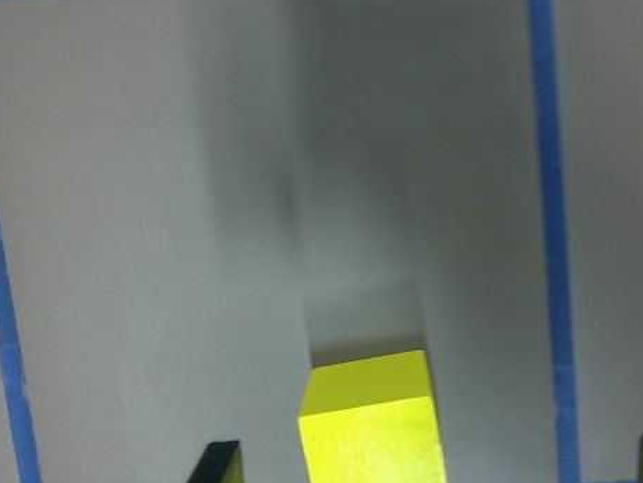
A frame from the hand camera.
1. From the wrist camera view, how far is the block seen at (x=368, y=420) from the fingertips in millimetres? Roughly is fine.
approx. 79 millimetres
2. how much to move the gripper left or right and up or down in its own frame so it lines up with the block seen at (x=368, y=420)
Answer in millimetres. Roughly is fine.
left: 19 millimetres / down: 24 millimetres
